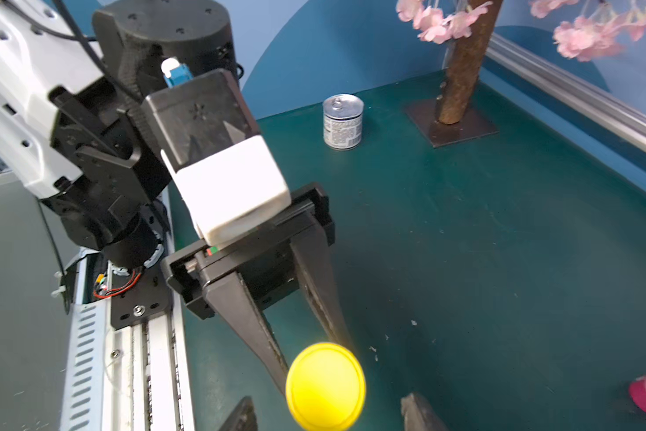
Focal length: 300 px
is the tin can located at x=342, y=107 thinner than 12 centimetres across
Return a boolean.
true
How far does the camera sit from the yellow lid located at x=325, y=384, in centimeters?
around 11.8 centimetres
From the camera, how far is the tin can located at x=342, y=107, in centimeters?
around 54.6 centimetres
